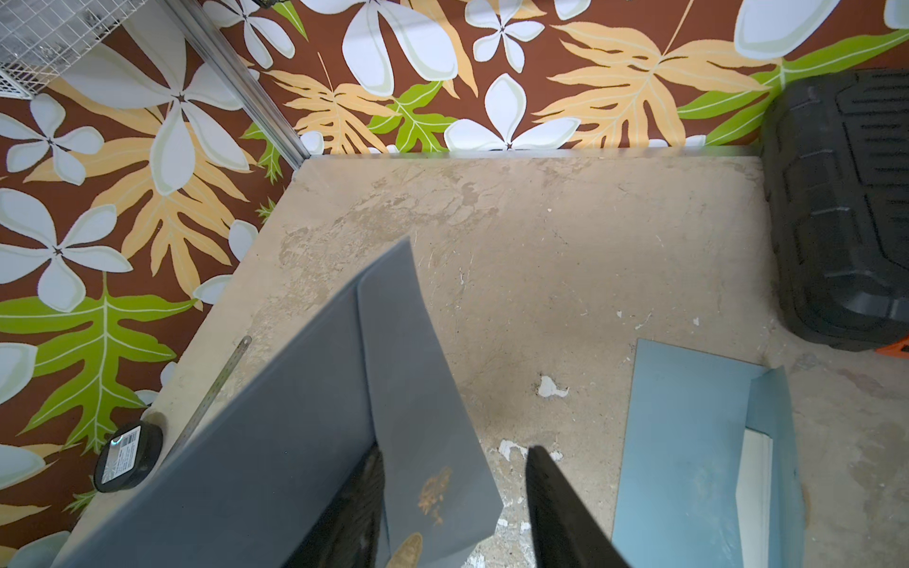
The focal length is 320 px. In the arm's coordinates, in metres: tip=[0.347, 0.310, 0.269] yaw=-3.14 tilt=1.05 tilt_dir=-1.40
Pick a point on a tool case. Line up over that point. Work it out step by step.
Tool case: at (825, 182)
Going straight down, the gripper lands at: (527, 491)
Error right in the picture ≈ 0.296 m
Error up in the picture ≈ 0.223 m
Picture right, in the arm's axes = (cos(yaw), sin(yaw)) = (cos(-3.14), sin(-3.14)) = (-1.000, -0.002)
Picture up, in the arm's axes = (-sin(yaw), cos(yaw)) = (0.002, -1.000)
Move = error right · picture right + error up · picture up = 0.296 · (-1.000, -0.002) + 0.223 · (0.002, -1.000) = (-0.296, -0.224) m
Target = tip + move = (0.347, 0.310) + (-0.296, -0.224) = (0.051, 0.086) m
Length of the move = √((-0.296)² + (-0.224)²) = 0.371 m
Lined up before moving (within 0.02 m)? 0.371 ≥ 0.02, so no
